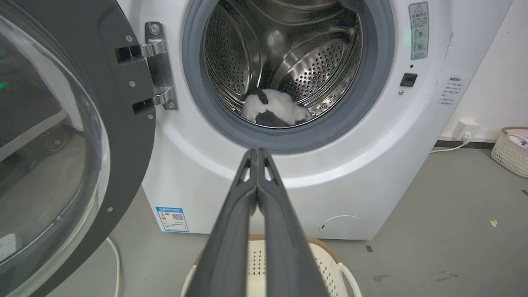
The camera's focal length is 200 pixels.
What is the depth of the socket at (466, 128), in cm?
100.9
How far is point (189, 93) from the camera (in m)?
0.358
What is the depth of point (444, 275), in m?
0.519
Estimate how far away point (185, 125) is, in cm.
39.2
